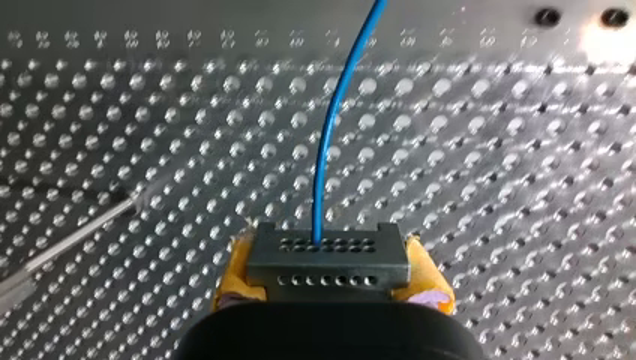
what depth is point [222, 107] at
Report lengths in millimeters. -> 271 mm.
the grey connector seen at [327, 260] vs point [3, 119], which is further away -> Point [3, 119].
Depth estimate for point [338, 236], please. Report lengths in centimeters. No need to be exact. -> 12 cm.
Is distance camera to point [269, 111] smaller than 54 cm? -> Yes.
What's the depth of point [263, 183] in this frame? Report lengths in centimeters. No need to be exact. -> 29 cm.
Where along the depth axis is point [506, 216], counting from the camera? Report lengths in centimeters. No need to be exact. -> 26 cm.
